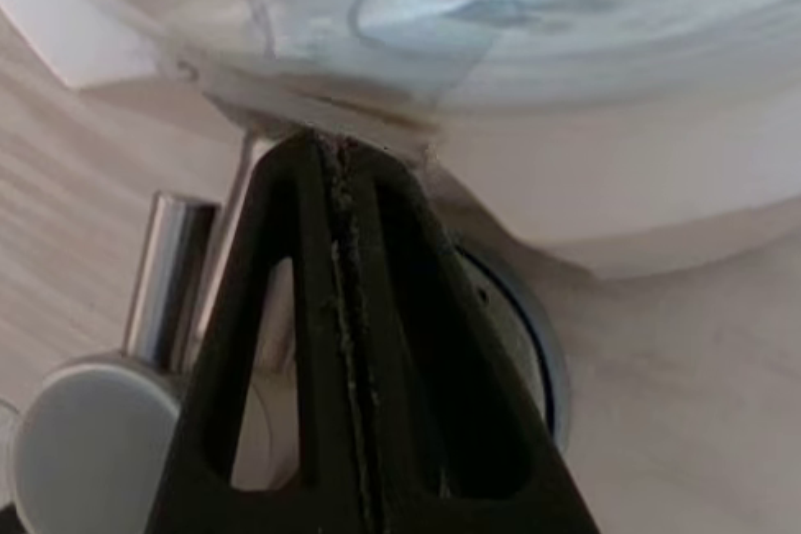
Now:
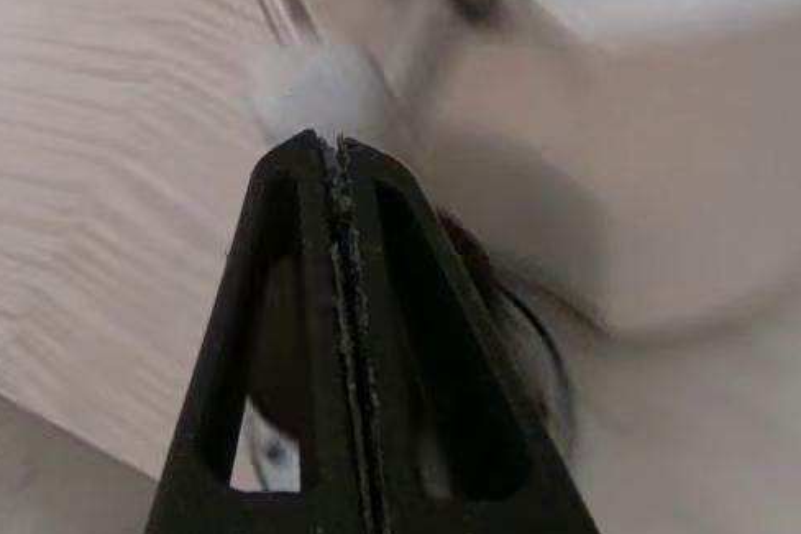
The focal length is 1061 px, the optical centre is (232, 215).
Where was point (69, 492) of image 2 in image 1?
hidden
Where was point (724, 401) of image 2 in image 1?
[724, 339]
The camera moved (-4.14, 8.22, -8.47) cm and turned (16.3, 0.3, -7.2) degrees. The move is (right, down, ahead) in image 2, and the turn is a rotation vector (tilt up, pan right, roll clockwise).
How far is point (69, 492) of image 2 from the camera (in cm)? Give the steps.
Same point in image 1: hidden, so can't triangulate
Estimated depth ≈ 127.6 cm
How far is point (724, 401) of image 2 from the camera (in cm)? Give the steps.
Same point in image 1: (724, 339)
Lens distortion: small
With the camera's turn undone = (724, 339) rotated by (-16.3, -0.3, 7.2) degrees = (719, 732)
Shift in y = 732 − 401 = 331 px
Pixels from centre = 732 − 215 = 517 px
Depth = (focal length × move down − pixels from centre × move ahead) ÷ shift = (1061 × 8.22 − 517 × (-8.47)) ÷ 331 = (8721.42 − (-4378.99)) ÷ 331 = 13100.41 ÷ 331 = 39.6 cm
